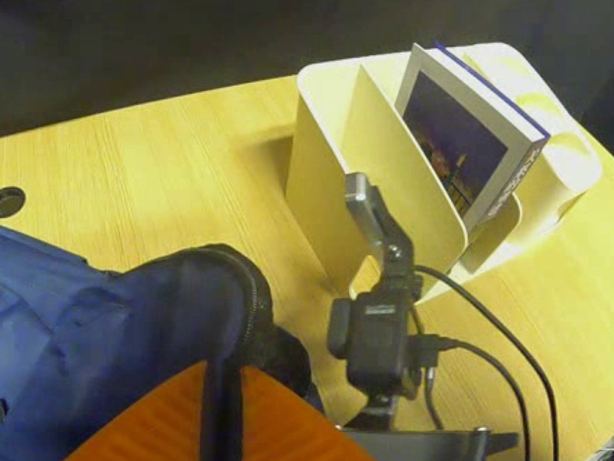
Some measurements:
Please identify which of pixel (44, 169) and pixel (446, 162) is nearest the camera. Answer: pixel (446, 162)
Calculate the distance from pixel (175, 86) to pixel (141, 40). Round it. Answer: approximately 12 cm
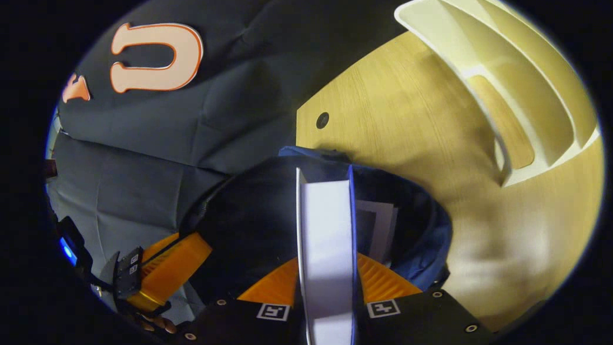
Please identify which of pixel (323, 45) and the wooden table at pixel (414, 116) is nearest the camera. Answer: the wooden table at pixel (414, 116)
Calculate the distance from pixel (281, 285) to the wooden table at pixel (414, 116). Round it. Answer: approximately 35 cm
